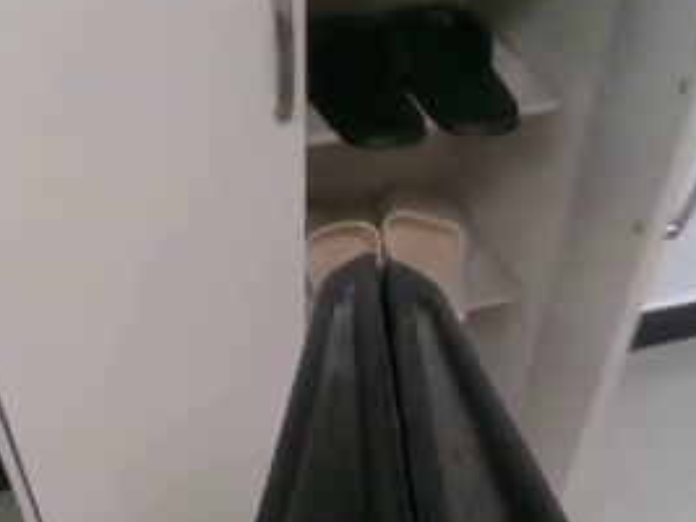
Is the slipper located at 454,82's width under 7 in?
yes
